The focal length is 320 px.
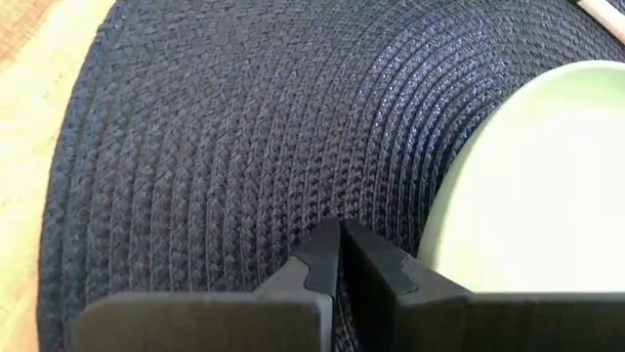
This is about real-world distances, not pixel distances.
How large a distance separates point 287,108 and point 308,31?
0.032 m

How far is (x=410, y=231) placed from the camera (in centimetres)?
12.1

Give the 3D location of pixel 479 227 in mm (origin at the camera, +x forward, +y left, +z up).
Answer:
(121, -63, -19)

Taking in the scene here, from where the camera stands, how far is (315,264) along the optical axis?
0.228 feet

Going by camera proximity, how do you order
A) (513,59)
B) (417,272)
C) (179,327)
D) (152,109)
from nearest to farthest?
(179,327), (417,272), (152,109), (513,59)

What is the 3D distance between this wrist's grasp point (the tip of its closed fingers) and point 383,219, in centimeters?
1.8

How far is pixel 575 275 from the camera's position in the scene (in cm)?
14.0

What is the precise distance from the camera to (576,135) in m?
0.139

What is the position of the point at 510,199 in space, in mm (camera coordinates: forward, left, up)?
(128, -80, -9)

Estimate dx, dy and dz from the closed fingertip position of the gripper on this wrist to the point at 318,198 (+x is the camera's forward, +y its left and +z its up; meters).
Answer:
(0.002, 0.009, 0.012)

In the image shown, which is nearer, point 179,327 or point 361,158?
point 179,327

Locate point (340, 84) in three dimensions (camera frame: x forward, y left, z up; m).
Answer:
(0.120, -0.010, 0.036)

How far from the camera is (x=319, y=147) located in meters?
0.114

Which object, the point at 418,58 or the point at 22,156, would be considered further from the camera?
the point at 418,58

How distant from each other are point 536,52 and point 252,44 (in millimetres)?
143

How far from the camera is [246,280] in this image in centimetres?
10.0

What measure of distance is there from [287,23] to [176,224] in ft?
0.264

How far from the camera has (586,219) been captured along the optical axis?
14.3 centimetres

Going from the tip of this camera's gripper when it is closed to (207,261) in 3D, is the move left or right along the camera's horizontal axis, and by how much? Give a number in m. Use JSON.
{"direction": "left", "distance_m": 0.043}

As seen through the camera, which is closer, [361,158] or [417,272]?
[417,272]

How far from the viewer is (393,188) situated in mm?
121

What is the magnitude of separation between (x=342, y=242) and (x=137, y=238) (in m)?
0.060

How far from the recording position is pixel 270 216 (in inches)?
4.14

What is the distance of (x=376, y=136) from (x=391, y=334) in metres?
0.077

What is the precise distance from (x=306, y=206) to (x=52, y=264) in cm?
7.4

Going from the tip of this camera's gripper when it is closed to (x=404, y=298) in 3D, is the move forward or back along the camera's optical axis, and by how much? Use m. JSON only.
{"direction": "back", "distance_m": 0.053}

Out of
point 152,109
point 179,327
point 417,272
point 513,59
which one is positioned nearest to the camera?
point 179,327
